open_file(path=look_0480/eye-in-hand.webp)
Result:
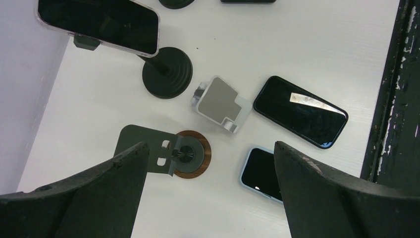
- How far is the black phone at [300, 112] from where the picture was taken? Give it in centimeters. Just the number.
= 37.4
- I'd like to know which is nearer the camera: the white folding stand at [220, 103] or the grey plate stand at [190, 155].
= white folding stand
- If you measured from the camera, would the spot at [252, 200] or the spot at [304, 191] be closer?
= spot at [304, 191]
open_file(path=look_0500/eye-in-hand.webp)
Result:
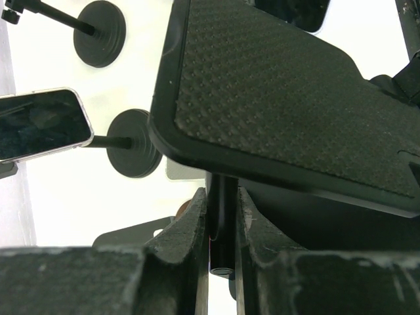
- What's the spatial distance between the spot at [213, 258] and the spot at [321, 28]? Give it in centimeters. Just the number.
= 32.9
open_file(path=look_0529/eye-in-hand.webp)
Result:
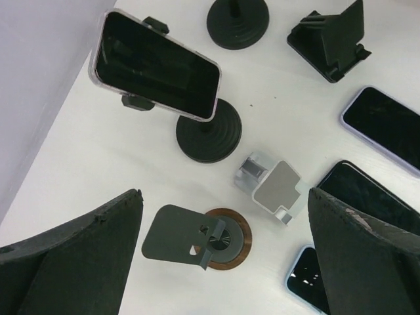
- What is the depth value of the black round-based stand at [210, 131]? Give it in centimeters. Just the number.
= 46.5
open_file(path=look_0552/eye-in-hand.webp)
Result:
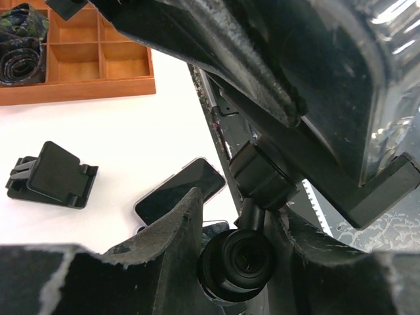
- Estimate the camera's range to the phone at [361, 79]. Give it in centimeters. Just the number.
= 6.0
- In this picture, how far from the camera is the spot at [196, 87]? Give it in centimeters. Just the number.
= 57.8
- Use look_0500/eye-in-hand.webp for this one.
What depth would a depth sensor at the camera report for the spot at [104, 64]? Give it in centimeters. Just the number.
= 49.9
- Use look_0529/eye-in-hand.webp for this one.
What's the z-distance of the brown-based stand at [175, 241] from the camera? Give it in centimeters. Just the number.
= 34.8
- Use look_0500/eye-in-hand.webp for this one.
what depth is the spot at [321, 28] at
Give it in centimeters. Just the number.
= 33.7
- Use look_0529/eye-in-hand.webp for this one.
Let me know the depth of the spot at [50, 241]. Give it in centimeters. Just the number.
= 8.4
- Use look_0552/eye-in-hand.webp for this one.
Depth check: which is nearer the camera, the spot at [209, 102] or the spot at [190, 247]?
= spot at [190, 247]
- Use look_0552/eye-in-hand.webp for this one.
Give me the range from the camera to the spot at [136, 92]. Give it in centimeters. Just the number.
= 54.8
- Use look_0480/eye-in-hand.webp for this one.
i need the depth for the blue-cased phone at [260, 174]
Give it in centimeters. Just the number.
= 37.4
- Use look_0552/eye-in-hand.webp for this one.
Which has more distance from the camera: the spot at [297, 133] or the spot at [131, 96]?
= spot at [131, 96]
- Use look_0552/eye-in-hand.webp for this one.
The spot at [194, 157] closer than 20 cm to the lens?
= no
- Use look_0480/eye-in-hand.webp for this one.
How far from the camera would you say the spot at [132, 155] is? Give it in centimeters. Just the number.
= 11.8
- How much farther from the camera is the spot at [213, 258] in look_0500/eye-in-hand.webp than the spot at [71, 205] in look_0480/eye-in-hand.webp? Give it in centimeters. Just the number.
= 4.2
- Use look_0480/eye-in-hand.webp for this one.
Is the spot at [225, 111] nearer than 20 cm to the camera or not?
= no
